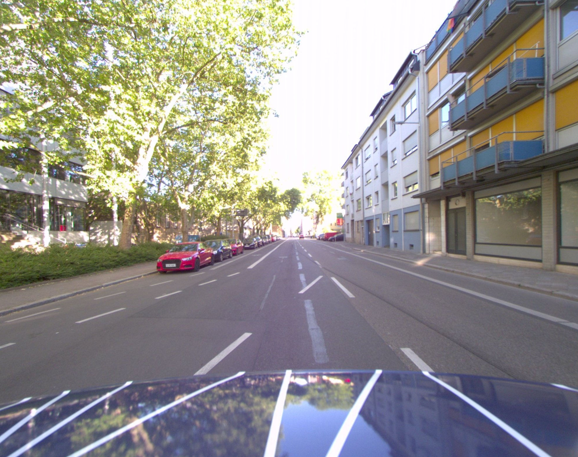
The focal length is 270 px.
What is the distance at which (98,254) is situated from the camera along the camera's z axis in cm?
1322

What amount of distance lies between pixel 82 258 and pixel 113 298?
5.07 m

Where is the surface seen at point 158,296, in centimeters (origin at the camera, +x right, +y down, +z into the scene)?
(-397, 206, 804)

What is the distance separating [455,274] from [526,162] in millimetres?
4512

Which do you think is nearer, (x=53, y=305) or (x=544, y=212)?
(x=53, y=305)

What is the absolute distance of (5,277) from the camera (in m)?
8.35

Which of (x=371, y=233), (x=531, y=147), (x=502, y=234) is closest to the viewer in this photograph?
(x=531, y=147)

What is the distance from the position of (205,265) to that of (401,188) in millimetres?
15995

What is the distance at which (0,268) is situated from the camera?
8748 millimetres

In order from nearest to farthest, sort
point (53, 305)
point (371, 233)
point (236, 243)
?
point (53, 305), point (236, 243), point (371, 233)

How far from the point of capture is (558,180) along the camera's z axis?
8.70 metres

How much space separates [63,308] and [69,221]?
25.8 m

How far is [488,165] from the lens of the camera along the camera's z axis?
32.3ft

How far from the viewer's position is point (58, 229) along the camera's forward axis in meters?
26.3

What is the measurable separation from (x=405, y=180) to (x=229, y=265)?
14.7 metres

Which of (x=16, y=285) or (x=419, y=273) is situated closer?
(x=16, y=285)

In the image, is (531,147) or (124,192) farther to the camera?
(124,192)

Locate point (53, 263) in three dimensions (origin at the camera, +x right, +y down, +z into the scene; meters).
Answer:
(-9.30, 1.41, 10.53)

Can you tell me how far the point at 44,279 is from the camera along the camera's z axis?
30.6 feet

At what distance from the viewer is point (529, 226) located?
12762mm

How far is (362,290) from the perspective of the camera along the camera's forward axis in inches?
305

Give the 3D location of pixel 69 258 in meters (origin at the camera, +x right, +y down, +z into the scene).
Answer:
(-9.49, 1.31, 11.54)

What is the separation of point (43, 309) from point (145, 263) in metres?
8.78
